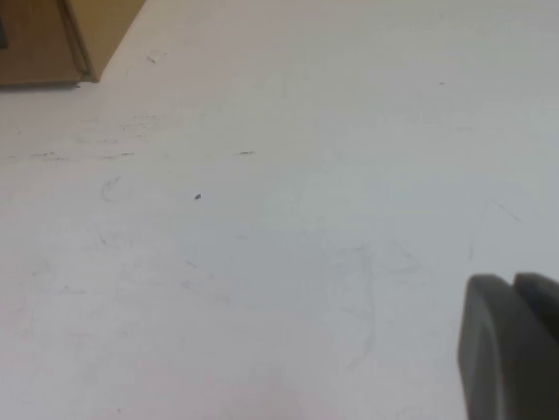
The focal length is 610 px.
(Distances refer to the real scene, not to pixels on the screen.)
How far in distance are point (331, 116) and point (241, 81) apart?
8.8 centimetres

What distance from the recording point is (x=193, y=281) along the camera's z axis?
308mm

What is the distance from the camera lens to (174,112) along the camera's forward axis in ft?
1.428

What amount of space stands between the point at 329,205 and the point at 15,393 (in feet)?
0.597

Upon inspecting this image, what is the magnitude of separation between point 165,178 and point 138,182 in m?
0.017

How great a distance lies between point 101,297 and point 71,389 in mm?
52

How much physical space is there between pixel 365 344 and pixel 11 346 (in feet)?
0.541

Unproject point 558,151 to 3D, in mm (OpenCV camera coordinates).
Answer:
(163, -34, 361)

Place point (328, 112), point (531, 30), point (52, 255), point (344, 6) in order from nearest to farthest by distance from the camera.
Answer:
point (52, 255) → point (328, 112) → point (531, 30) → point (344, 6)

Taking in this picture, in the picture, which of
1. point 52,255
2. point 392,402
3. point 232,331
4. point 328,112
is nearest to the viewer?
point 392,402

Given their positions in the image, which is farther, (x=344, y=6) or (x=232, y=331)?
(x=344, y=6)

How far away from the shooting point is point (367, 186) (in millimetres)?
353

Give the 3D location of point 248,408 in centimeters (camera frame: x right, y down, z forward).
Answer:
(-1.3, 8.2, 25.1)

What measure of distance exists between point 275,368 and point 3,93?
1.127ft

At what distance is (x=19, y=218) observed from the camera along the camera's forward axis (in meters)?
0.359

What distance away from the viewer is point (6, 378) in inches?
10.76

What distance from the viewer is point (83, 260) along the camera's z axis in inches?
12.86

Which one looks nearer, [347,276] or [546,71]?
[347,276]

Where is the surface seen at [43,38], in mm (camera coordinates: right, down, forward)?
(-173, -126, 450)

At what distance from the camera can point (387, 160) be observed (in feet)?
1.213

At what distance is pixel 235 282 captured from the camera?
0.305m

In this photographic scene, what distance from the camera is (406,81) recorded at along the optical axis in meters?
0.438

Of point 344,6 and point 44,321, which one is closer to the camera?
point 44,321
